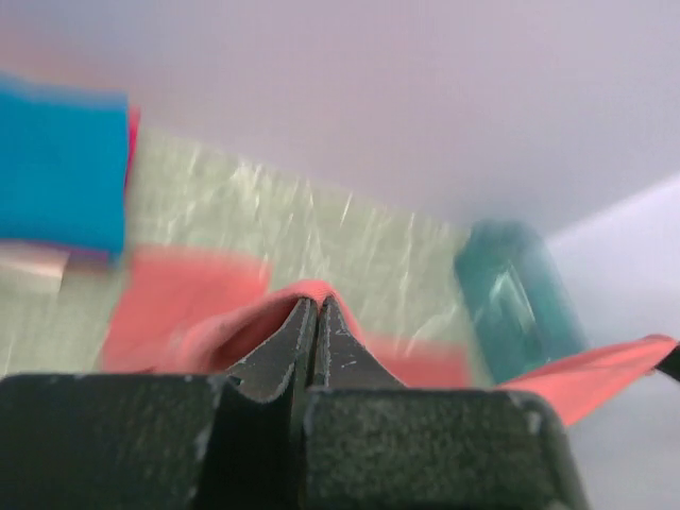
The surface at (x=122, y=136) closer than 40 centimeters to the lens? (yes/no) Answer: no
